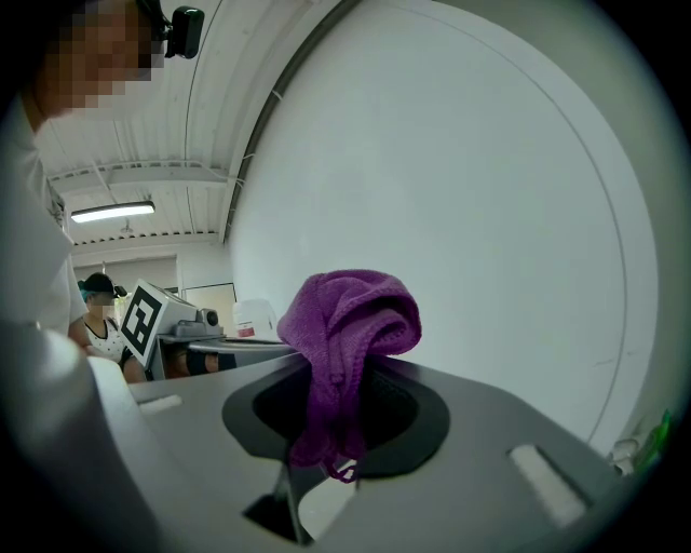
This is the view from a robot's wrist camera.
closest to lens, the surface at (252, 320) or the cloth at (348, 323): cloth at (348, 323)
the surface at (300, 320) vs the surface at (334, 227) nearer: surface at (300, 320)
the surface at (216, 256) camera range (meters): 3.136
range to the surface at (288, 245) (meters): 0.859
